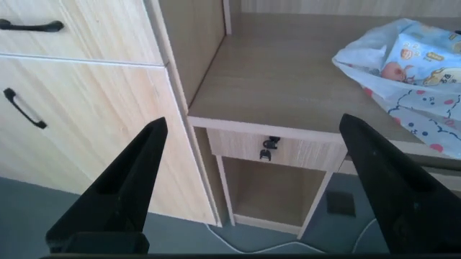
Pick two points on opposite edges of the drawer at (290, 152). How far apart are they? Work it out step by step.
Physical size ≈ 27.6 cm
Opposite edges: (210, 143), (343, 158)
Size in pixels = sqrt((343 - 210)^2 + (158 - 143)^2) = 134 px
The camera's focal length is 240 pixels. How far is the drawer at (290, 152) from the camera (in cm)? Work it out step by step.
Depth = focal length * physical size / size in pixels = 240 * 27.6 / 134 = 49.4 cm
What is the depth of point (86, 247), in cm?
6.4
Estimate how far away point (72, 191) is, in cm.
94.7
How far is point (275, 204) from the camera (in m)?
0.888
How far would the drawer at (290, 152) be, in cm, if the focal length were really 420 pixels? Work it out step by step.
Depth = focal length * physical size / size in pixels = 420 * 27.6 / 134 = 86.5 cm
